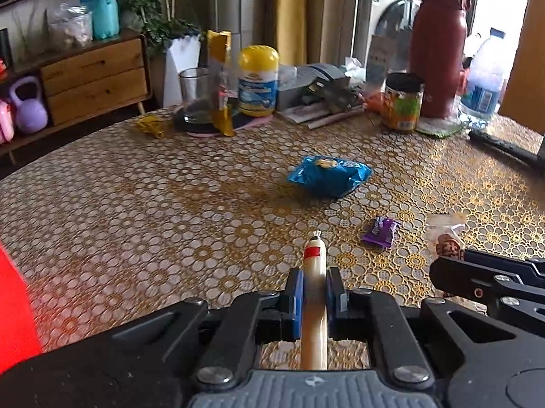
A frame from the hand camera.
If this shot were printed on clear film and looked at from the back, would the small purple packet at (380,231) appear on the right or left of the yellow-lidded jar? Left
Between the red thermos and the yellow-lidded jar, which would max() with key set to pixel x return, the red thermos or the yellow-lidded jar? The red thermos
Suppose the lens is sharp at the distance of the yellow-lidded jar. Is the small purple packet at (380,231) blurry from being in front of the focus or behind the focus? In front of the focus
If the camera's view of one object were obstructed by the other after lining them up, which would be getting obstructed, the small purple packet at (380,231) or the yellow-lidded jar? The yellow-lidded jar
Which half of the picture would contain the small purple packet at (380,231), left or right, after a flip that keeps the left and right edges where they are? Right
